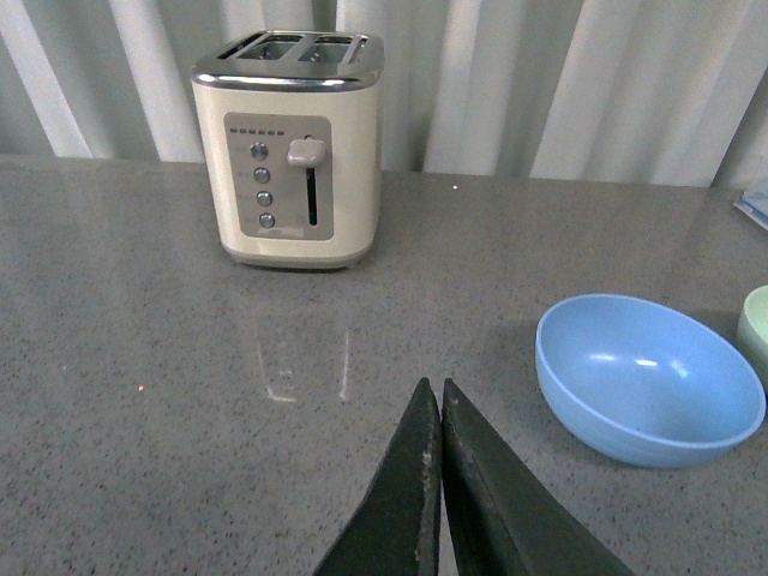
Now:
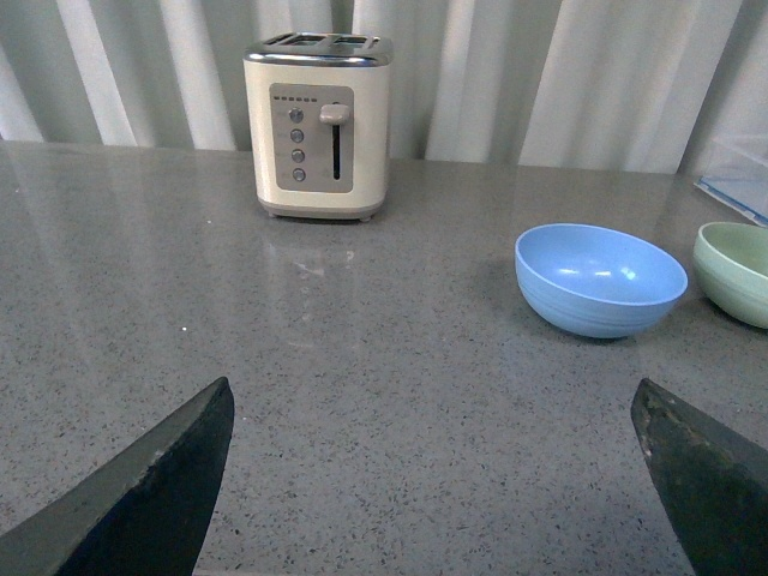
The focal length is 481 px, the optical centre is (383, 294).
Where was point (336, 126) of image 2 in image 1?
[309, 168]
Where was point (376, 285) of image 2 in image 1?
[360, 370]
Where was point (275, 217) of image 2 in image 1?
[242, 265]
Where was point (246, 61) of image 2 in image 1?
[195, 84]
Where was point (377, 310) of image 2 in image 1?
[360, 414]
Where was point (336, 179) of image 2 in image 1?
[313, 225]
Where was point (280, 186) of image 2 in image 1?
[245, 233]
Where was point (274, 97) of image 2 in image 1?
[230, 130]
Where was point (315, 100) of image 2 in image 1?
[281, 133]
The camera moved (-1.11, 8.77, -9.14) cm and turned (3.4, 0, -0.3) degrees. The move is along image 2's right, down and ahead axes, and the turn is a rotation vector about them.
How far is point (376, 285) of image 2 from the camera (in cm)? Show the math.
Match in image 1: (360, 370)
Lens distortion: small
Without the rotation = (360, 370) rotated by (-3.4, 0, 0.3) degrees = (359, 399)
Disparity in y = 399 - 285 = 114 px
Pixels from centre = 399 - 294 = 105 px
Depth = (focal length * move down - pixels from centre * move ahead) / disparity = (481 * 8.77 - 105 * (-9.14)) / 114 = (4218.37 - (-959.7)) / 114 = 5178.07 / 114 = 45.4 cm
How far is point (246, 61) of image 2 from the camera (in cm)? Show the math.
Match in image 1: (195, 84)
Lens distortion: small
Without the rotation = (195, 84) rotated by (-3.4, 0, 0.3) degrees = (200, 116)
Disparity in y = 116 - 61 = 55 px
Pixels from centre = 116 - 294 = -178 px
Depth = (focal length * move down - pixels from centre * move ahead) / disparity = (481 * 8.77 - (-178) * (-9.14)) / 55 = (4218.37 - 1626.92) / 55 = 2591.45 / 55 = 47.1 cm
